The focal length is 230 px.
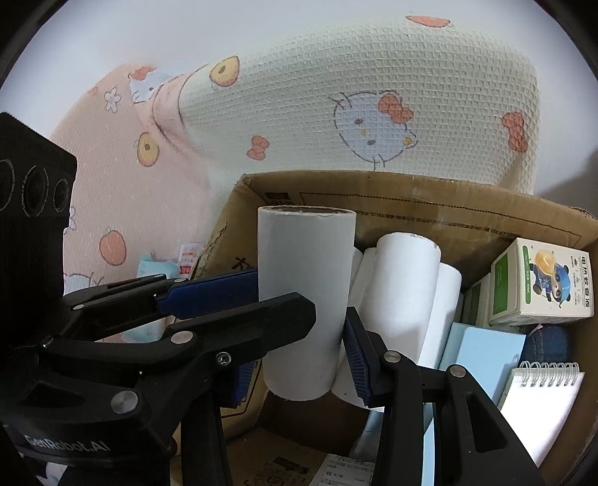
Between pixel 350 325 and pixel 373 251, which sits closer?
pixel 350 325

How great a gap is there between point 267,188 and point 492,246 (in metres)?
0.17

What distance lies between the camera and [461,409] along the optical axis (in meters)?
0.04

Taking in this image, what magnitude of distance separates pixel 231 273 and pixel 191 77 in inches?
14.13

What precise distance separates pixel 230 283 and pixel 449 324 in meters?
0.14

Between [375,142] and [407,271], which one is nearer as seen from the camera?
[407,271]

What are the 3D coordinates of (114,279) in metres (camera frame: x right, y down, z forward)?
(-0.366, 0.053, 0.342)

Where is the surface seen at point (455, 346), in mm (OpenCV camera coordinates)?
(94, 57, 109)

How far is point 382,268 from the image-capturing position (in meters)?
0.13

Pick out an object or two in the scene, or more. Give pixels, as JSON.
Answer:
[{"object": "white spiral notepad", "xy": [542, 396]}, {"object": "green-and-white carton", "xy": [542, 288]}]

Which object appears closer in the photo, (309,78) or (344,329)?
(344,329)

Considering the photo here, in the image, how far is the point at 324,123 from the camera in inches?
10.69

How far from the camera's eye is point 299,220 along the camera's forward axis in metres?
0.08

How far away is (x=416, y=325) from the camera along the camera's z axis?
4.20 inches

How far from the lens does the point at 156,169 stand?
0.38m

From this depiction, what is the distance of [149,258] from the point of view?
1.283 feet

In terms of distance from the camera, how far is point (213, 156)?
38.5cm

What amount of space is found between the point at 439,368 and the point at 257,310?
0.13 meters
